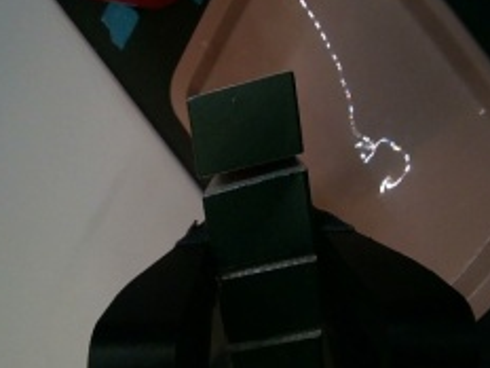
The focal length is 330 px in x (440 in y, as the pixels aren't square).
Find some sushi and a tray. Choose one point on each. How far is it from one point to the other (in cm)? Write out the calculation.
Sushi: pixel (250, 130), depth ~ 10.1 cm
Tray: pixel (427, 45), depth ~ 20.7 cm
Gap in the image plane ~ 12.6 cm
Depth gap = 20.7 - 10.1 = 10.6 cm
Straight-line distance = sqrt(gap in the image plane**2 + depth gap**2) = sqrt(12.6**2 + 10.6**2) = 16.5 cm
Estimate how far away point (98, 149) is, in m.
0.275
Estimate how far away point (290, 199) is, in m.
0.103
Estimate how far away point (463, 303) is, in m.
0.074
